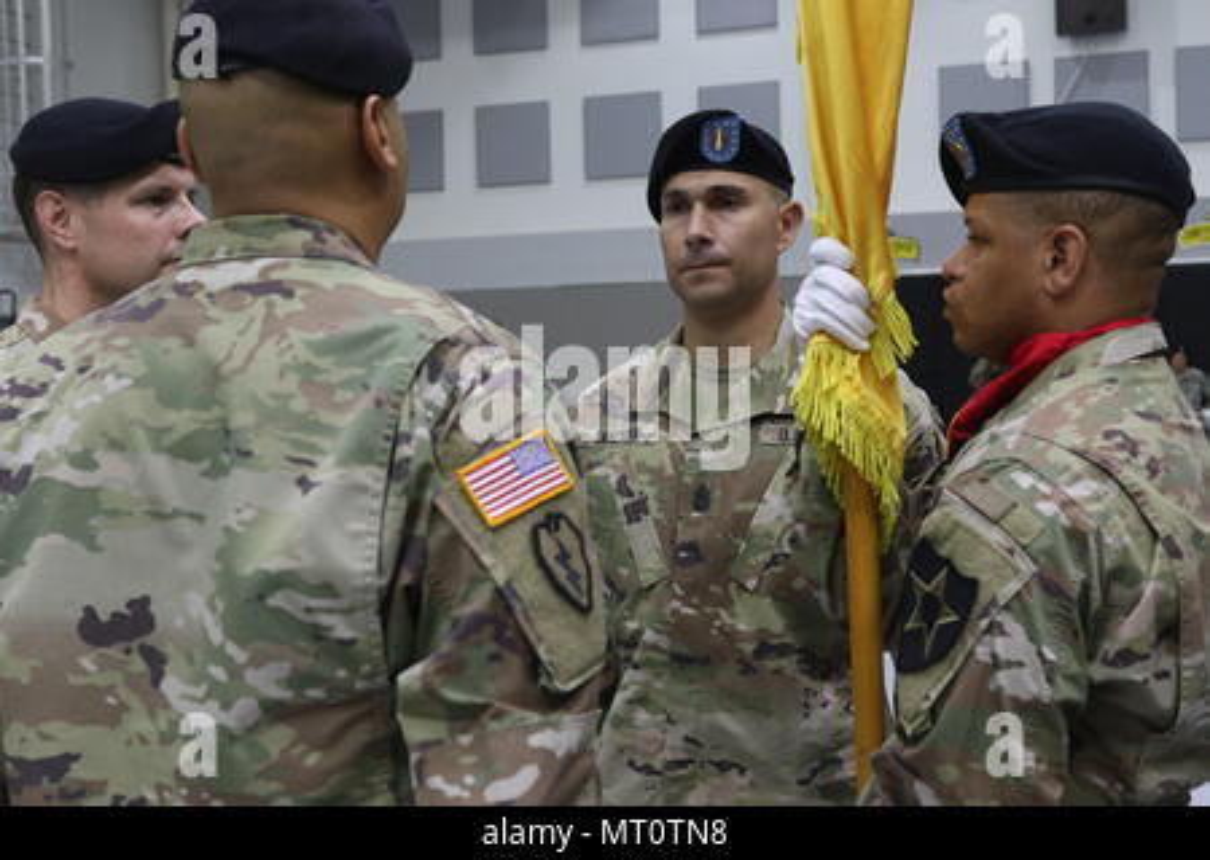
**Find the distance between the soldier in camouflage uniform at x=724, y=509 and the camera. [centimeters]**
289.9 cm

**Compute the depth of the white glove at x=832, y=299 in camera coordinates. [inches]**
102.6 in

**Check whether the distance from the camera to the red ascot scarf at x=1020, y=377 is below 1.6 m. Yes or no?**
no

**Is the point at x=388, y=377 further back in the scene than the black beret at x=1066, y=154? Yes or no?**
no

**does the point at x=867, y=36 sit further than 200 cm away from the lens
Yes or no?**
yes

